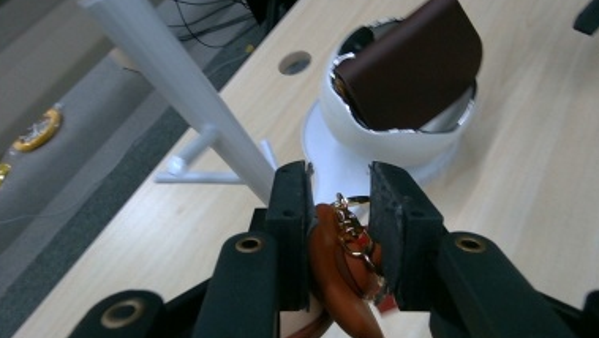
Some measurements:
The estimated depth of the surface at (x=478, y=247) from the camera is 6.9 cm.
The segment joining the surface at (x=220, y=304) and the surface at (x=45, y=286) has a length of 159.2 cm.
Of the surface at (x=220, y=304) and the surface at (x=45, y=286), the shallower in depth is the surface at (x=220, y=304).
Measured point to point, the surface at (x=13, y=92) and the surface at (x=18, y=255) are 69.7 cm apart.
